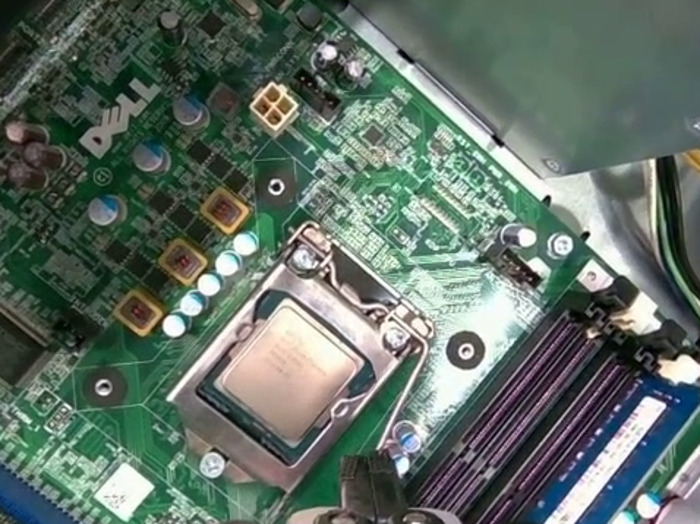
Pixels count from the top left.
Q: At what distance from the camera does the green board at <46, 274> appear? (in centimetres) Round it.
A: 16 cm.
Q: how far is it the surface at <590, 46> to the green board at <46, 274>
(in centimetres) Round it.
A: 15 cm.
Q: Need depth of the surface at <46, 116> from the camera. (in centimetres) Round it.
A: 16 cm.
